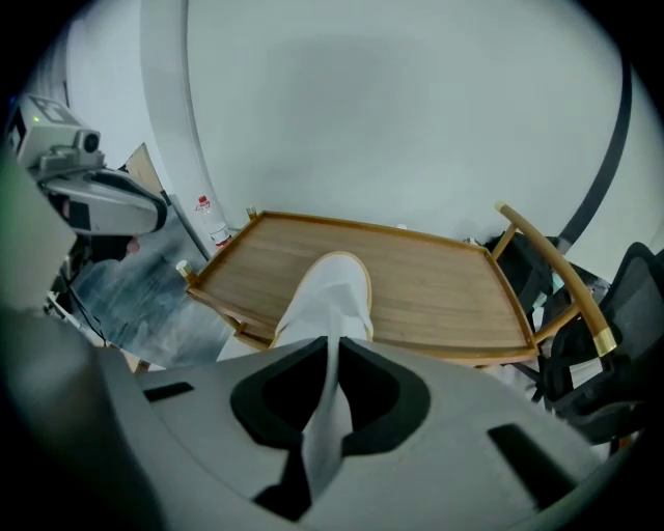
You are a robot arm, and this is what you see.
The camera sees the rimmed wood-grain tray located at (x=437, y=279) at a depth of 273 mm.
The camera sees point (x=316, y=174) at a depth of 477 mm.
The camera sees point (x=239, y=241) at a depth of 348 mm.
The camera sees point (x=208, y=319) at a depth of 636 mm.
The camera sees point (x=383, y=185) at a depth of 469 mm.
The camera sees point (x=436, y=248) at a depth of 334 mm.
